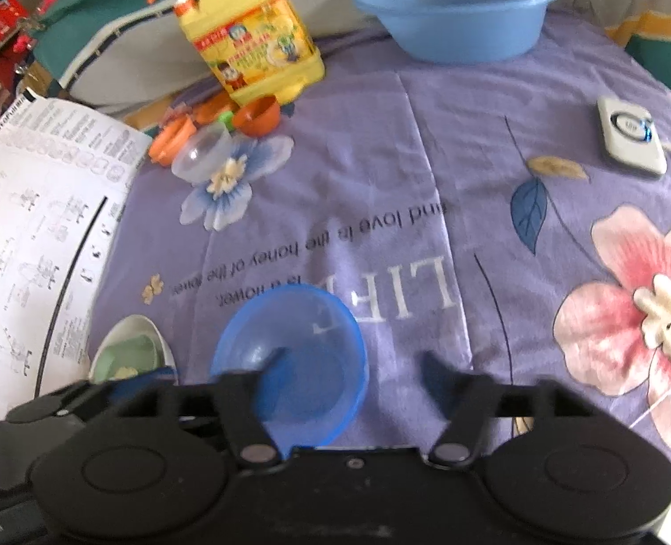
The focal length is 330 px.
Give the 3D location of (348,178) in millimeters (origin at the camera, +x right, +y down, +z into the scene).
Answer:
(11, -85, 288)

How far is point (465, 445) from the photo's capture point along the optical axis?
0.182ft

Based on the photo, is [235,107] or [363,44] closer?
[363,44]

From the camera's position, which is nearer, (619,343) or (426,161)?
(619,343)

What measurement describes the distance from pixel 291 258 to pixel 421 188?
0.119 metres

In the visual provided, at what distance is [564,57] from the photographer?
258mm

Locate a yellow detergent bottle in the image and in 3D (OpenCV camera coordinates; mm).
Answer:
[252, 47], at (-115, -300, 355)

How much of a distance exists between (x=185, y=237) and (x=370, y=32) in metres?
0.406

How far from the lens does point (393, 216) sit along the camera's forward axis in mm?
247

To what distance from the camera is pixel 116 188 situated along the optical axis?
535 mm

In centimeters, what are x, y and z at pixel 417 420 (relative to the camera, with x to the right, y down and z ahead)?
(4.7, 8.6, 17.3)

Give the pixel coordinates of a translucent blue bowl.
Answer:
[292,361]

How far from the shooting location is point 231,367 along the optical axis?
174mm

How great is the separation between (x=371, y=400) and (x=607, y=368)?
147mm

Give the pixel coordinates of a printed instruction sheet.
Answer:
(44, 205)

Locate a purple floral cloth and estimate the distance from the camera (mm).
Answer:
(386,171), 275 mm

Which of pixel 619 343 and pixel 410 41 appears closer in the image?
pixel 619 343

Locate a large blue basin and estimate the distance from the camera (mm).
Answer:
(456, 19), 236 mm

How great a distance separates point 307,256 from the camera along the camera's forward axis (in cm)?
26.3

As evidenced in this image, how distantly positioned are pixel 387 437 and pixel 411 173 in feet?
0.667

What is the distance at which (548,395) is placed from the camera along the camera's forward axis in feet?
0.229

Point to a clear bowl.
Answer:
(204,155)

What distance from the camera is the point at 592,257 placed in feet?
0.549
